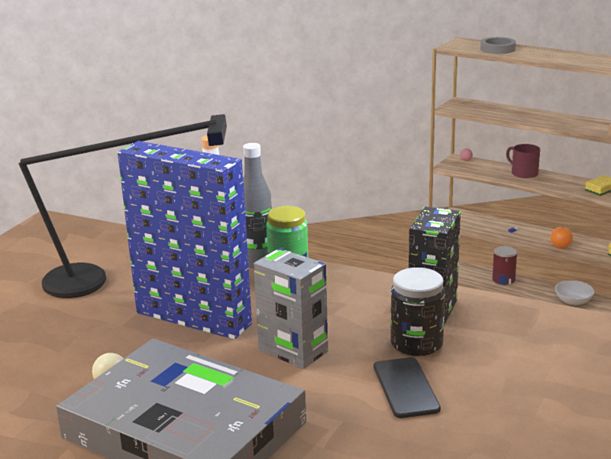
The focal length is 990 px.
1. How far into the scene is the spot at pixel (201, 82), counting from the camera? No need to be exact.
13 ft
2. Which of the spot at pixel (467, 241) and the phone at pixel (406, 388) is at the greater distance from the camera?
the spot at pixel (467, 241)
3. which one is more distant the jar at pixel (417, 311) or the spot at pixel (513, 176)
the spot at pixel (513, 176)
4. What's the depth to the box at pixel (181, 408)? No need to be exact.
4 ft
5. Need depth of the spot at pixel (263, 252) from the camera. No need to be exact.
6 ft
